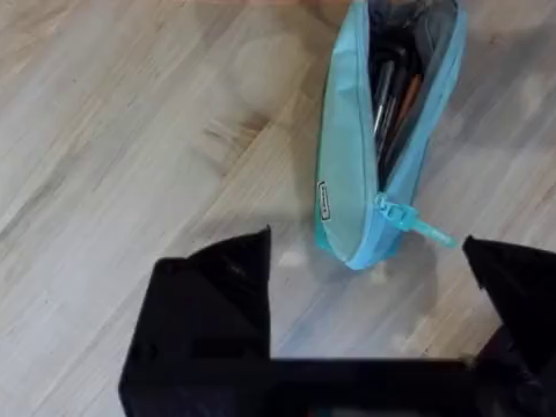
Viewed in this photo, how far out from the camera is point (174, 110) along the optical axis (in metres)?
0.42

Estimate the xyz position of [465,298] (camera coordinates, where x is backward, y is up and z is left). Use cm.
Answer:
(-39.6, -8.4, -17.5)

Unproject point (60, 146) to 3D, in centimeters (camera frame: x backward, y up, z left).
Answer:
(-41.9, 6.2, 21.7)

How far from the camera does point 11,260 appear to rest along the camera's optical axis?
41.1 centimetres

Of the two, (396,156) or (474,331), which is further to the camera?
(474,331)

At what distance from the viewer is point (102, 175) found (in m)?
0.41

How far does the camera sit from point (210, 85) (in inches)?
16.51

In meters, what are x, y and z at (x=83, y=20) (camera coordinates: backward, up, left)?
(-0.429, 0.192, 0.198)

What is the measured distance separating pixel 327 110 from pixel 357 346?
8.58 inches

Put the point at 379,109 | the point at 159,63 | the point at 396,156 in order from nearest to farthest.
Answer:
the point at 396,156 → the point at 379,109 → the point at 159,63

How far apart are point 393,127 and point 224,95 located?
0.545ft

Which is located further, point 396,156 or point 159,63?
point 159,63

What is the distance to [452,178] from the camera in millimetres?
405

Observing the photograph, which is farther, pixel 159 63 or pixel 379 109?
pixel 159 63

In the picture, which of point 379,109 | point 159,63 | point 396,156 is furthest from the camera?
point 159,63

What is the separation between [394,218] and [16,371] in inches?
14.98

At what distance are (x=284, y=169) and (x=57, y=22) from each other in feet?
0.91

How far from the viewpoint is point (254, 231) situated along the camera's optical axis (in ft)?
1.33

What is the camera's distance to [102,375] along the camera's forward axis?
0.40 meters

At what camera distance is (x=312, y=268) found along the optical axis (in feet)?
1.32

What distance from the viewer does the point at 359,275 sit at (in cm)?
40.0

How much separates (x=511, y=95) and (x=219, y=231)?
310mm

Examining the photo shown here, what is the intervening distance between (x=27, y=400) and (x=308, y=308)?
284 millimetres
